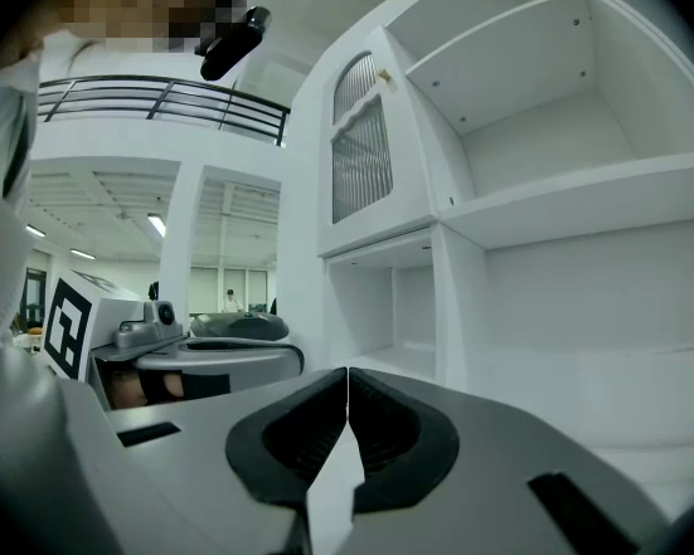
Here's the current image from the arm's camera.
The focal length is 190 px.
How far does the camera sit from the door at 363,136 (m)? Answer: Depth: 0.341 m.
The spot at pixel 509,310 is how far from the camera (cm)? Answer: 31.5 cm or so.
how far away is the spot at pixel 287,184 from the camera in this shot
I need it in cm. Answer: Roughly 160.3 cm from the viewpoint.
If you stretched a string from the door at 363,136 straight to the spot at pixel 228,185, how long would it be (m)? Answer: The distance is about 2.241 m.
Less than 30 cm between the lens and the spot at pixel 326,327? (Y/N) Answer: N
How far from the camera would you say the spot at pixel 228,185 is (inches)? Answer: Maybe 74.7 in.
